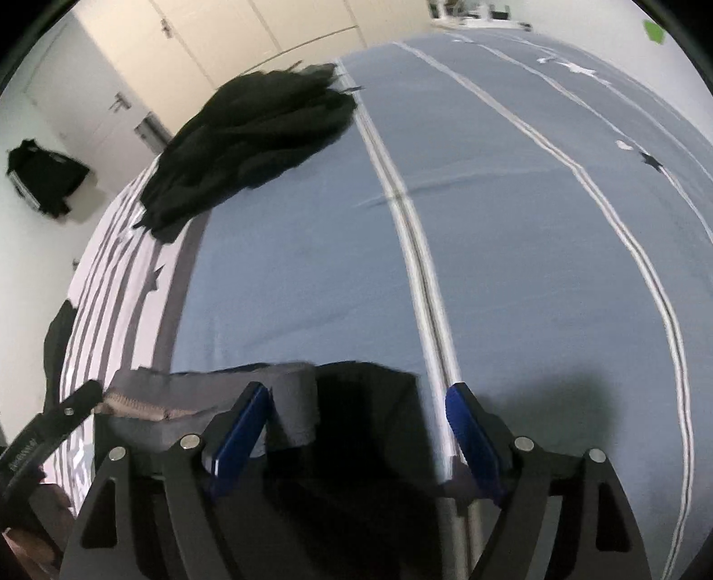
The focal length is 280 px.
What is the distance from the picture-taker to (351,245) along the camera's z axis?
20.9 cm

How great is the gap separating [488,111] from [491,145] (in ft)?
0.300

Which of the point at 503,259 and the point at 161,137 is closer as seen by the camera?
the point at 503,259

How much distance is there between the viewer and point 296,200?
0.262m

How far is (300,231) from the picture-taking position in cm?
23.6

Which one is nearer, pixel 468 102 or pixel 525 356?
pixel 525 356

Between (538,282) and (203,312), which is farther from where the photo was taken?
(203,312)

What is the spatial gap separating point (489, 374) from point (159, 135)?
6.881 feet

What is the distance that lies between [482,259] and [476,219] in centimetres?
3.6

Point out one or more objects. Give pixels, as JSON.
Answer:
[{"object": "wall", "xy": [32, 257]}]

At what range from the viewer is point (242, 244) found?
254 millimetres

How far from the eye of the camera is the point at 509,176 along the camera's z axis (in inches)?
7.75

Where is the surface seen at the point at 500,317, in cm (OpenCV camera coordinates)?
(8.3, 1.5, 14.4)

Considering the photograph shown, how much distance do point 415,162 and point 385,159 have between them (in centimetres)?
3.2

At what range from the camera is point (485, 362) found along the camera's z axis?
0.442 ft

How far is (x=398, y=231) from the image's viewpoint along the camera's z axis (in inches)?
7.94

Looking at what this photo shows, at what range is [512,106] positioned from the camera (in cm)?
25.8

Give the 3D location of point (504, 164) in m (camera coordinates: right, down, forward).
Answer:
(0.133, -0.115, 0.206)
